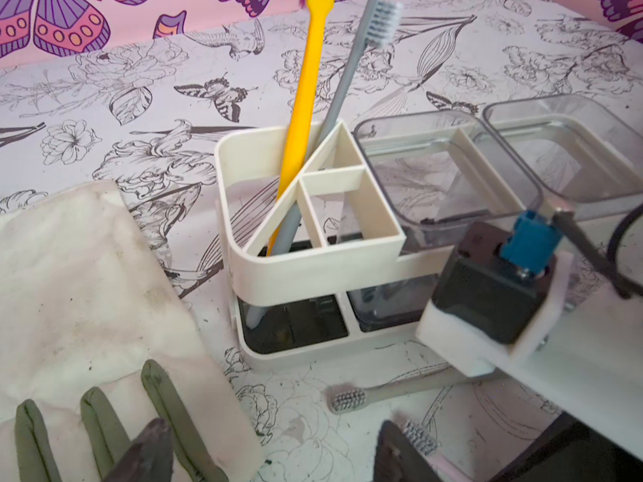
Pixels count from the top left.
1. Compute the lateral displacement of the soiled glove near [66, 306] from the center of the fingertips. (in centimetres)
13.8 centimetres to the left.
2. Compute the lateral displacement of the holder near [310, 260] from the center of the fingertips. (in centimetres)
1.4 centimetres to the right.
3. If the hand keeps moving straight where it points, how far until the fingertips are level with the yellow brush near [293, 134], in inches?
4.9 inches.
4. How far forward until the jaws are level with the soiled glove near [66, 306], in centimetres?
13.2 centimetres.
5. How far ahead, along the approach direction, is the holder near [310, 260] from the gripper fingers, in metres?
0.060 metres.
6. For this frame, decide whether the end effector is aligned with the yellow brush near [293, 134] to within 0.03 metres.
Nope.
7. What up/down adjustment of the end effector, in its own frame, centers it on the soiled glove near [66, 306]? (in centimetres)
5.8 centimetres down.
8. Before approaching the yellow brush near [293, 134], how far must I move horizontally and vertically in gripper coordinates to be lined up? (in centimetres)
1.0 centimetres to the right, 4.9 centimetres up.
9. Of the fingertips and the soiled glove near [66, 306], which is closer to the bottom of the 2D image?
The fingertips.
